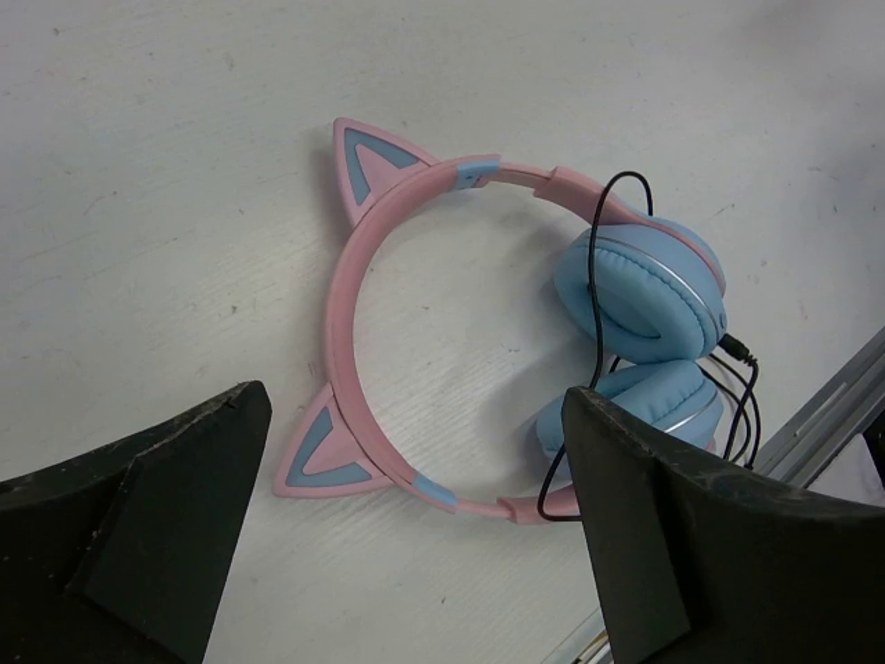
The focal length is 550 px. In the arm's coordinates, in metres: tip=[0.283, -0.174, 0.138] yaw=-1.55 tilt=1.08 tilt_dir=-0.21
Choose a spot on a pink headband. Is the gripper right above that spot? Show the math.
Pink headband: pixel (339, 455)
Going straight down, the gripper lands at: (335, 404)
Offset right in the image ≈ 0.004 m
Offset up in the image ≈ -0.022 m
Image right, in the arm's axes = (cos(yaw), sin(yaw)) = (cos(-1.55), sin(-1.55)) = (0.021, -1.000)
Image up, in the arm's axes = (-sin(yaw), cos(yaw)) = (1.000, 0.021)
Move = offset right * image right + offset up * image up = 0.004 * (0.021, -1.000) + (-0.022) * (1.000, 0.021) = (-0.022, -0.004) m
Goal = tip + move = (0.283, -0.174) + (-0.022, -0.004) = (0.261, -0.178) m
Distance to move = sqrt((-0.022)^2 + (-0.004)^2) = 0.022 m
Lined up (within 0.02 m)? 0.022 >= 0.02, so no
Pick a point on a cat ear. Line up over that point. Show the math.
Cat ear: pixel (374, 159)
Going straight down, the gripper lands at: (335, 404)
Offset right in the image ≈ 0.013 m
Offset up in the image ≈ 0.113 m
Image right, in the arm's axes = (cos(yaw), sin(yaw)) = (cos(-1.55), sin(-1.55)) = (0.021, -1.000)
Image up, in the arm's axes = (-sin(yaw), cos(yaw)) = (1.000, 0.021)
Move = offset right * image right + offset up * image up = 0.013 * (0.021, -1.000) + 0.113 * (1.000, 0.021) = (0.113, -0.011) m
Goal = tip + move = (0.283, -0.174) + (0.113, -0.011) = (0.396, -0.185) m
Distance to move = sqrt(0.113^2 + (-0.011)^2) = 0.114 m
Lined up before moving (within 0.02 m)? 0.114 >= 0.02, so no
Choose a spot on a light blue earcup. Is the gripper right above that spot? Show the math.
Light blue earcup: pixel (668, 394)
Going straight down, the gripper lands at: (335, 404)
Offset right in the image ≈ 0.143 m
Offset up in the image ≈ 0.005 m
Image right, in the arm's axes = (cos(yaw), sin(yaw)) = (cos(-1.55), sin(-1.55)) = (0.021, -1.000)
Image up, in the arm's axes = (-sin(yaw), cos(yaw)) = (1.000, 0.021)
Move = offset right * image right + offset up * image up = 0.143 * (0.021, -1.000) + 0.005 * (1.000, 0.021) = (0.008, -0.143) m
Goal = tip + move = (0.283, -0.174) + (0.008, -0.143) = (0.291, -0.317) m
Distance to move = sqrt(0.008^2 + (-0.143)^2) = 0.143 m
Lined up (within 0.02 m)? 0.143 >= 0.02, so no
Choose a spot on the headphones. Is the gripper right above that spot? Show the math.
Headphones: pixel (658, 273)
Going straight down, the gripper lands at: (335, 404)
Offset right in the image ≈ 0.139 m
Offset up in the image ≈ 0.061 m
Image right, in the arm's axes = (cos(yaw), sin(yaw)) = (cos(-1.55), sin(-1.55)) = (0.021, -1.000)
Image up, in the arm's axes = (-sin(yaw), cos(yaw)) = (1.000, 0.021)
Move = offset right * image right + offset up * image up = 0.139 * (0.021, -1.000) + 0.061 * (1.000, 0.021) = (0.064, -0.138) m
Goal = tip + move = (0.283, -0.174) + (0.064, -0.138) = (0.347, -0.312) m
Distance to move = sqrt(0.064^2 + (-0.138)^2) = 0.152 m
Lined up (within 0.02 m)? 0.152 >= 0.02, so no
